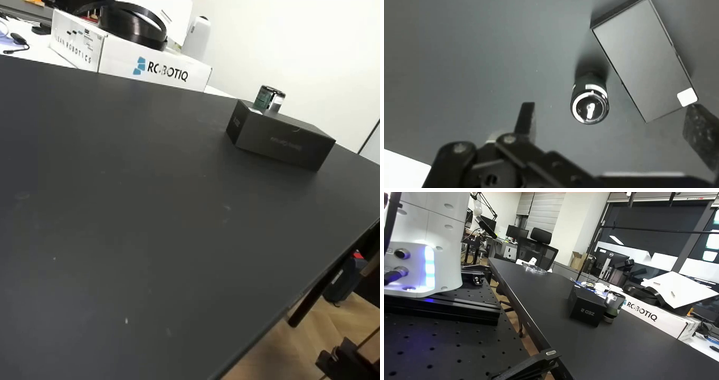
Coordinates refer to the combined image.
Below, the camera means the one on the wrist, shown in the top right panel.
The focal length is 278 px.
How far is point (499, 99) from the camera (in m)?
0.598
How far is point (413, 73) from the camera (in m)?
0.600
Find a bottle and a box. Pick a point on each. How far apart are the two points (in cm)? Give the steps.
Bottle: pixel (589, 105), depth ≈ 44.8 cm
Box: pixel (644, 57), depth ≈ 45.5 cm
Difference in the image plane ≈ 11.9 cm
Depth difference = 45.5 - 44.8 = 0.7 cm
Distance = √(difference in the image plane² + depth difference²) = √(11.9² + 0.7²) = 11.9 cm
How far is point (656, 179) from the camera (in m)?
0.095
